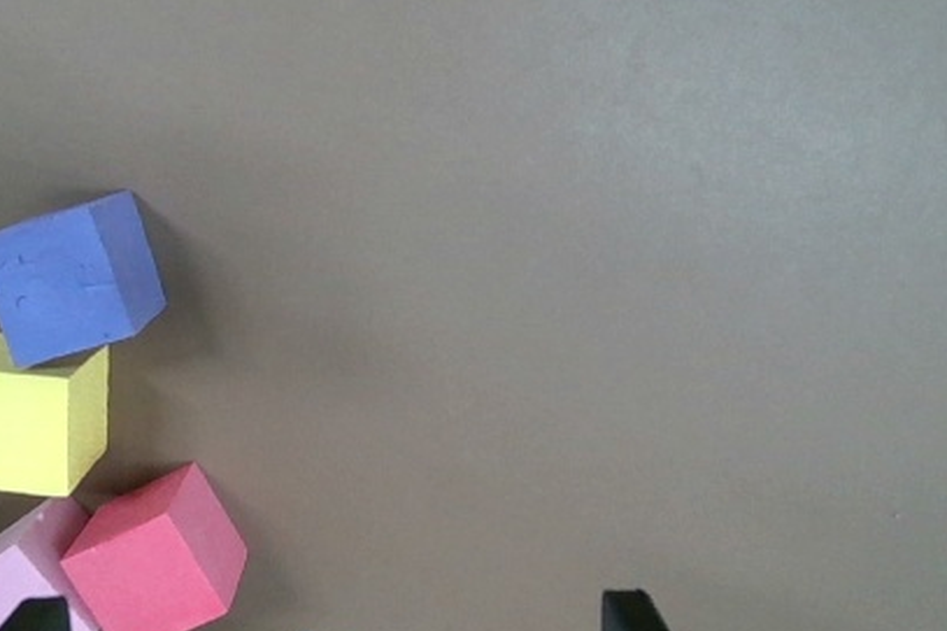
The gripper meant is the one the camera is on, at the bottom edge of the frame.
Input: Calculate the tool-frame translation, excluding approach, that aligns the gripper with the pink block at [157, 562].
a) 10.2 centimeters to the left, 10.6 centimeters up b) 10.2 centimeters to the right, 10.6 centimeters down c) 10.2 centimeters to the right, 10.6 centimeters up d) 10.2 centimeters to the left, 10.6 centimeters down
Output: d
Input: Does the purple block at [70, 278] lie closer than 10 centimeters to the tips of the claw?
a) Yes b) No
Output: b
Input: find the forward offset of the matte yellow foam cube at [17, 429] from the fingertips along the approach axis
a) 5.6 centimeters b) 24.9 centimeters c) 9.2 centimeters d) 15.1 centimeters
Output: b
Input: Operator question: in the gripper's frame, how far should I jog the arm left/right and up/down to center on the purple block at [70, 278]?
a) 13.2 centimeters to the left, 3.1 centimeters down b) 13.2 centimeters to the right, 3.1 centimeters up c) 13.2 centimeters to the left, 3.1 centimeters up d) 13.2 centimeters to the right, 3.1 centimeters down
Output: c
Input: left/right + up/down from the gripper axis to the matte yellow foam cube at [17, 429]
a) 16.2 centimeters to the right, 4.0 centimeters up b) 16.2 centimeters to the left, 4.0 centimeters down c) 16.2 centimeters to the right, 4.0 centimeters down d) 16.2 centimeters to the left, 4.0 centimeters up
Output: b
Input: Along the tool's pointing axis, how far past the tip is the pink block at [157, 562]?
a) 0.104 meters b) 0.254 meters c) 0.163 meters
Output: b
